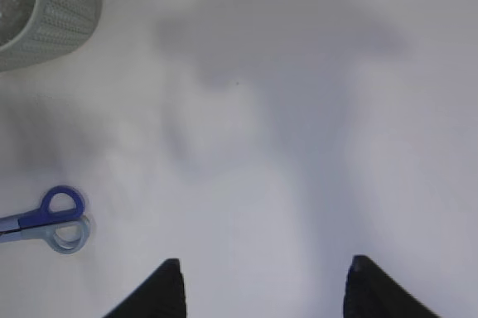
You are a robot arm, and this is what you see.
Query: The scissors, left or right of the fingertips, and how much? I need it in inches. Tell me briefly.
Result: Should be 6.7 in to the left.
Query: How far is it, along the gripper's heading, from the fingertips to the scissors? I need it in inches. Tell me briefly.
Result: Around 7.3 in to go.
